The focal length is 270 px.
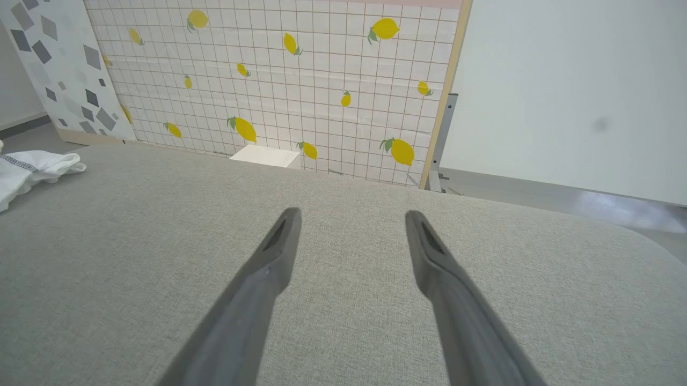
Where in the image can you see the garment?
(31, 166)

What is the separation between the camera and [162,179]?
390 millimetres

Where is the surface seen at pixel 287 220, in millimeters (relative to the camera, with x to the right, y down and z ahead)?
(-20, 10, 95)

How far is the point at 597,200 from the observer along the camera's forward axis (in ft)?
3.300

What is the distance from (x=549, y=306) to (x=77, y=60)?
160.4 cm

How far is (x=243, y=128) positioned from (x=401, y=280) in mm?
926

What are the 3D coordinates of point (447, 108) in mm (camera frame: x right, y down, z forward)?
(370, -295, 913)

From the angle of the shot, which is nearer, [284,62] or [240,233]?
[240,233]

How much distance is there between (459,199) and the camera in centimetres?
39.0

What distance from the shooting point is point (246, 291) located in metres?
0.066

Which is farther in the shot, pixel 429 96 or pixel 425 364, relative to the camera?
pixel 429 96

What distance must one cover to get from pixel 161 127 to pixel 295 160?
2.081 feet

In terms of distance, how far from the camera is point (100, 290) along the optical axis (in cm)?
22.6

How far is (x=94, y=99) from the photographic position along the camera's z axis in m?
1.095

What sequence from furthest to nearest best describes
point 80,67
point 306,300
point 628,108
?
1. point 80,67
2. point 628,108
3. point 306,300

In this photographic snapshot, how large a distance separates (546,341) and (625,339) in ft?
0.258

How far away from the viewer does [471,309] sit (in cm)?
6.4

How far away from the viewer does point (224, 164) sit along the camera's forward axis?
0.443m
